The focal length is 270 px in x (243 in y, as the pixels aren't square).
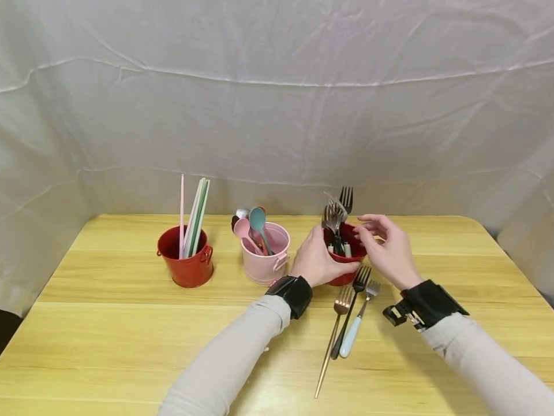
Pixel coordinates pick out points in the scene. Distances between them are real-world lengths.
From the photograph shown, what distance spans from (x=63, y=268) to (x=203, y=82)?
53.3 centimetres

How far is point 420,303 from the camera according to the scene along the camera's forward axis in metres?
0.400

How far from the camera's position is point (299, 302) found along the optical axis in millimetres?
426

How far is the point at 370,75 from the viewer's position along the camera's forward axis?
453 millimetres

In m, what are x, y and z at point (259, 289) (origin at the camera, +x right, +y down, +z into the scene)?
(-0.038, 0.187, 0.573)

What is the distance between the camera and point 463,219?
75.0cm

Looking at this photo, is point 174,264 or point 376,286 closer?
point 174,264

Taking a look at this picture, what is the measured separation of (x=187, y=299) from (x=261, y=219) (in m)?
0.232

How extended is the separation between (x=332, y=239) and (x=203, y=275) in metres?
0.275

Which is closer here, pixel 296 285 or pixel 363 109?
pixel 296 285

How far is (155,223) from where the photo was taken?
697 mm

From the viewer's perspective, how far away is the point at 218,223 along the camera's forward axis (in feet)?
2.297

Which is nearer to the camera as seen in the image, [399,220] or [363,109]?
[363,109]

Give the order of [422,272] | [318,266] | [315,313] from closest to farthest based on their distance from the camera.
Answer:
[318,266]
[315,313]
[422,272]

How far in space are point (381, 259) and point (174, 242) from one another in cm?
37.8

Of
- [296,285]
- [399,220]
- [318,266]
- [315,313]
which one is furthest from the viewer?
[399,220]

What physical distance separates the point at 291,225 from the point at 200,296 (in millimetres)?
306

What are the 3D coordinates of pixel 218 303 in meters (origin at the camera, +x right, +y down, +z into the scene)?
(-0.117, 0.209, 0.536)

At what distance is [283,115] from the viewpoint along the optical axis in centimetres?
49.4

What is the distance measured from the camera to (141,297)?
531mm

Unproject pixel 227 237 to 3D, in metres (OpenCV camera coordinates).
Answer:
(-0.121, 0.078, 0.664)

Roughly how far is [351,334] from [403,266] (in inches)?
6.87

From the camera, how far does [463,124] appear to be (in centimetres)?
53.2
